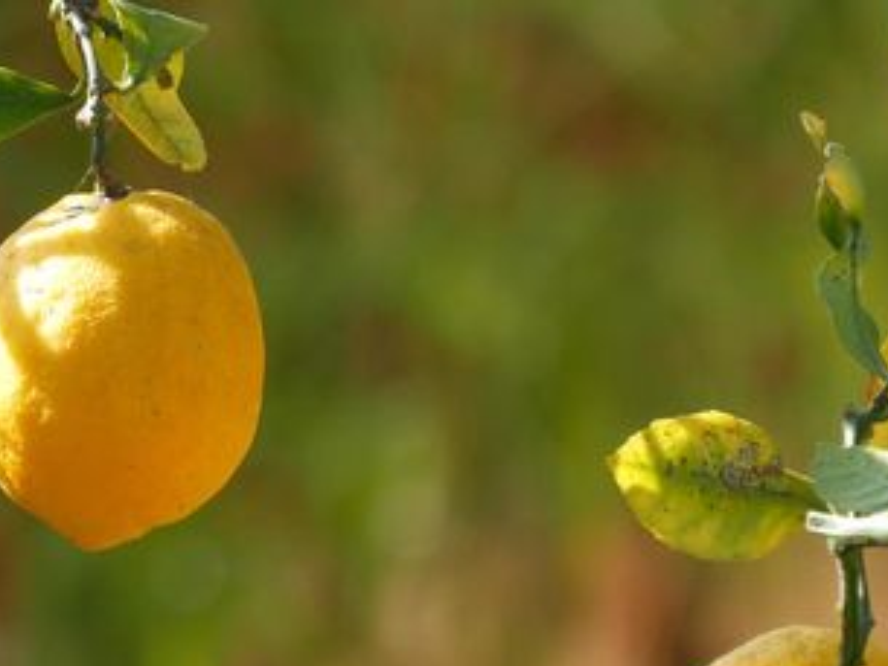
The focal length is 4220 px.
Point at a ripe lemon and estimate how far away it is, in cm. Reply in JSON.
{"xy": [115, 364], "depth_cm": 101.1}
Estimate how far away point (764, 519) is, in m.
1.012
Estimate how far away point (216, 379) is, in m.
1.014
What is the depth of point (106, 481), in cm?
102.3
